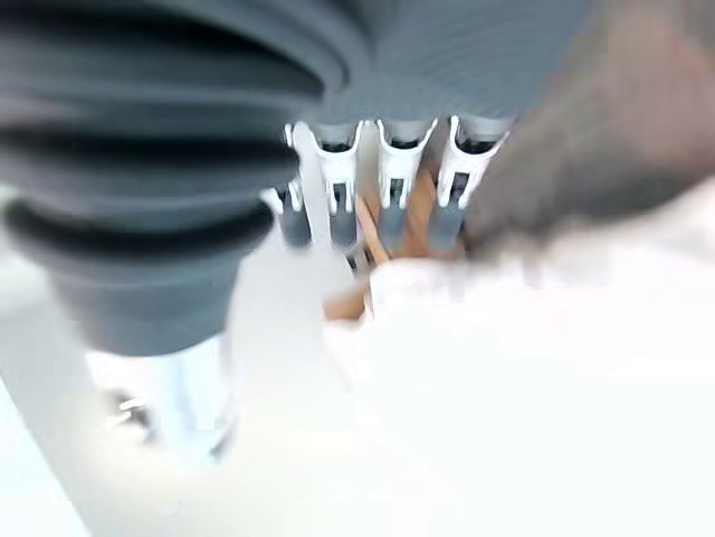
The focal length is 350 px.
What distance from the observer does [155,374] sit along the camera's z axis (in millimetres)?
130

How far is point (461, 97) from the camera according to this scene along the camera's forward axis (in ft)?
0.363

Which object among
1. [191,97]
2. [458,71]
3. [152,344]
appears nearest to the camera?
[191,97]

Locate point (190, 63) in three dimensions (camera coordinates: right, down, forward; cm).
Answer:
(-2.7, -3.9, 6.3)

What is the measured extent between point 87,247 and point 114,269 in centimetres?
1.5

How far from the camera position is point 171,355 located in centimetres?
13.1

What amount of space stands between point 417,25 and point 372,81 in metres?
0.018

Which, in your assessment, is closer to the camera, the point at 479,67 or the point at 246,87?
the point at 246,87

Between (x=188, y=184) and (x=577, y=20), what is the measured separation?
0.336ft

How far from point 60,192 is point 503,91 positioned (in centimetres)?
11.9

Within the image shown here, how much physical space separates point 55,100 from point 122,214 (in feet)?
0.082

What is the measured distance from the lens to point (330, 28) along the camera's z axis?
77 millimetres

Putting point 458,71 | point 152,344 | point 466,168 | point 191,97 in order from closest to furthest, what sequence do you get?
point 191,97 → point 458,71 → point 152,344 → point 466,168

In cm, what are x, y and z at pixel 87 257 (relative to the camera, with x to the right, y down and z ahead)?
(-6.2, -0.7, 8.6)

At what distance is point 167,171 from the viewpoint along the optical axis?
7.5 centimetres

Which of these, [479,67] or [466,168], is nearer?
[479,67]

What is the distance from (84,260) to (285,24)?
0.072 metres

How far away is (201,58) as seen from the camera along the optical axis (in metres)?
0.063

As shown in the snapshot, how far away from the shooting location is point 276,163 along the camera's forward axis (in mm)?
88

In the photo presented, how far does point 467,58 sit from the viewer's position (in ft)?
0.300

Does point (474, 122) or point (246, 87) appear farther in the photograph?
point (474, 122)

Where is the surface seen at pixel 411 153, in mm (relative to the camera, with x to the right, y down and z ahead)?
(31, -57, 153)

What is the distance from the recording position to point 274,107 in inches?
3.11
